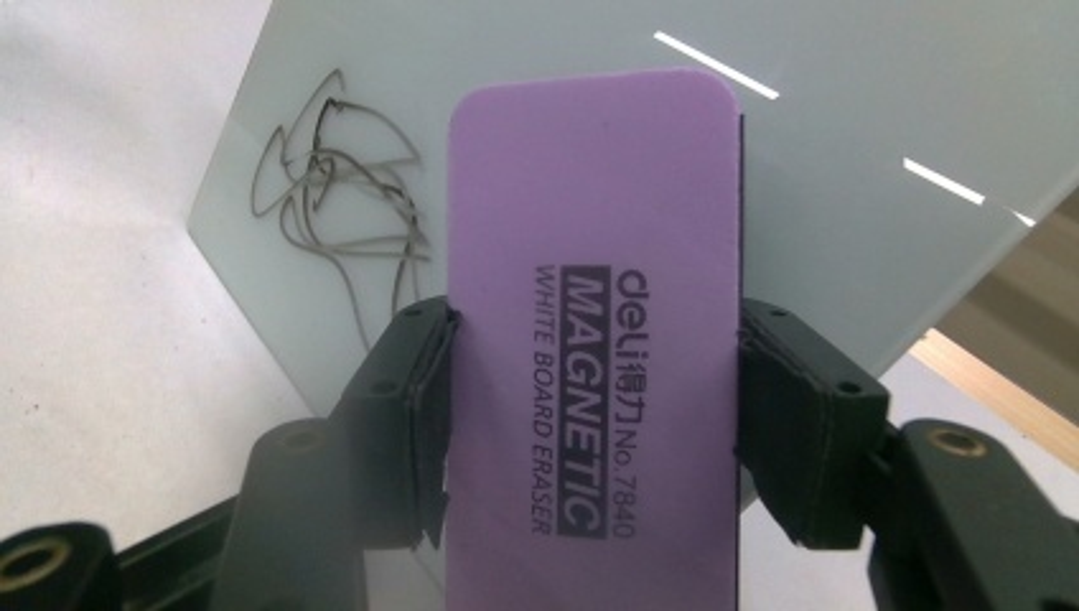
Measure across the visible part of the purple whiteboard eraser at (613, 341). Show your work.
Physical size ≈ 4.2 cm
Edge pixels: (455, 340), (735, 342)
Apparent size = √((735 - 455)² + (342 - 340)²) = 280 px
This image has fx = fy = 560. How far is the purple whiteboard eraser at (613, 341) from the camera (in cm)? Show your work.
Distance from the camera = focal length · physical size / apparent size = 560 · 4.2 / 280 = 8.4 cm
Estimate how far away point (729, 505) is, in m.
0.076
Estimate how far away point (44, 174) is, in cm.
22.3
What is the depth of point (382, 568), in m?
0.155
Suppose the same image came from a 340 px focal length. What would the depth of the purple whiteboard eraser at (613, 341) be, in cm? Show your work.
Distance from the camera = focal length · physical size / apparent size = 340 · 4.2 / 280 = 5.1 cm
